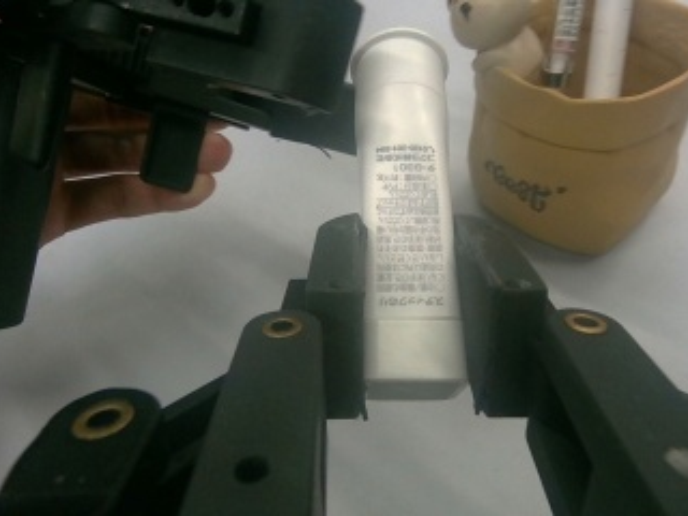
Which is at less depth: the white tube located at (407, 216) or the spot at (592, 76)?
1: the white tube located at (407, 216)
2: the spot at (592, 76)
1
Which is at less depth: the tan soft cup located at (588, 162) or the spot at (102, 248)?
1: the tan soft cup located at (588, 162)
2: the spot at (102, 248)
1
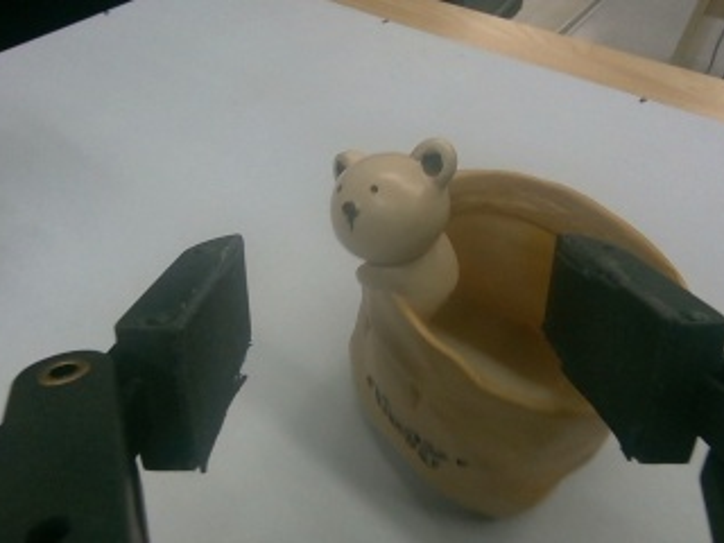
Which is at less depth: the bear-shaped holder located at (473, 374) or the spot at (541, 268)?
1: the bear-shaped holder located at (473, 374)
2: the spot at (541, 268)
1
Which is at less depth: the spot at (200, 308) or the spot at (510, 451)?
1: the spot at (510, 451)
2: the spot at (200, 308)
2
